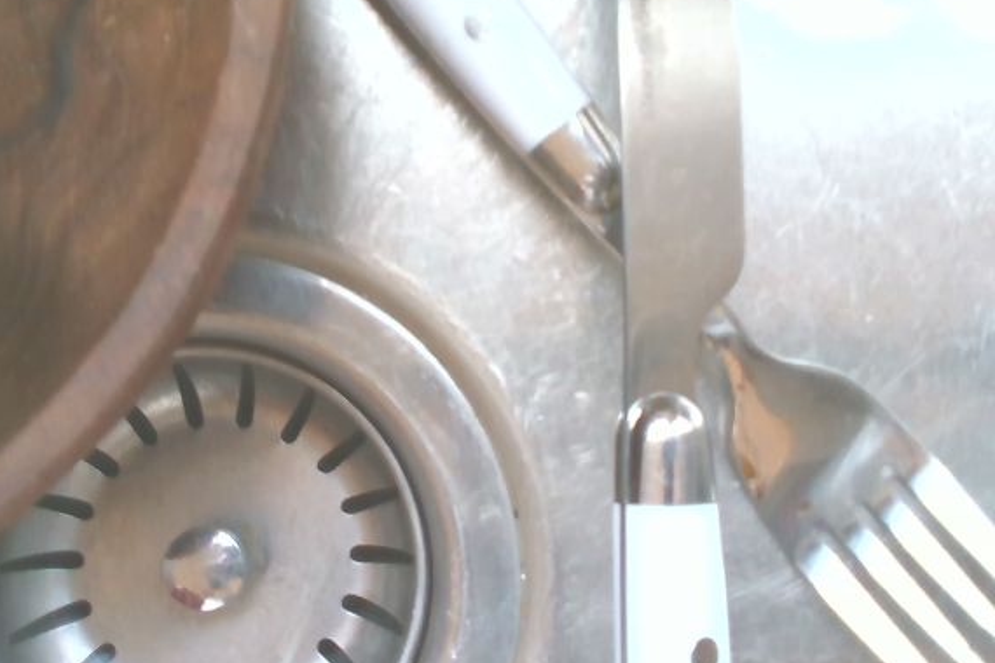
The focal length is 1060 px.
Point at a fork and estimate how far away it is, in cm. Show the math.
Location: (864, 510)
Edge pixels: (795, 564), (926, 451)
Size in the image = √((926 - 795)² + (564 - 451)²) = 173 px
Real size ≈ 2.5 cm
Depth = focal length × real size / size in the image = 1060 × 2.5 / 173 = 15.3 cm
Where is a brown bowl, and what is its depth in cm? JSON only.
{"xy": [100, 30], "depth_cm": 15.6}
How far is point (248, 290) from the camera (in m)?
0.17
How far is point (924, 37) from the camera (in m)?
0.17
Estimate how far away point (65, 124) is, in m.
0.16
